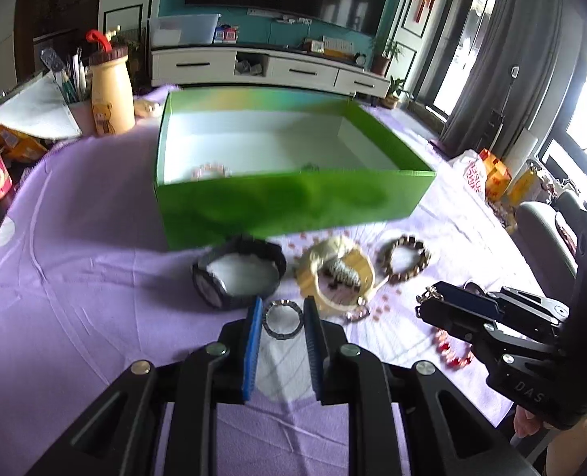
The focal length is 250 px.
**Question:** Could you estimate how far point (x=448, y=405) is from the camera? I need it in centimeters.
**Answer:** 5.1 centimeters.

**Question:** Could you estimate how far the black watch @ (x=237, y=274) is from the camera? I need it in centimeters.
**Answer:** 19.3 centimeters.

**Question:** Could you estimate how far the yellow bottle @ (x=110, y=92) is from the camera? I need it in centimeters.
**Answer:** 24.1 centimeters.

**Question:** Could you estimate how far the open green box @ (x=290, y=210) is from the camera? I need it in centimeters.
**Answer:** 20.4 centimeters.

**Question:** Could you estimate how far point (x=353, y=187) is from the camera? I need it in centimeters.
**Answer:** 20.8 centimeters.

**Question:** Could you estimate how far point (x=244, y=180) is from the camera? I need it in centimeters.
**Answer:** 16.1 centimeters.

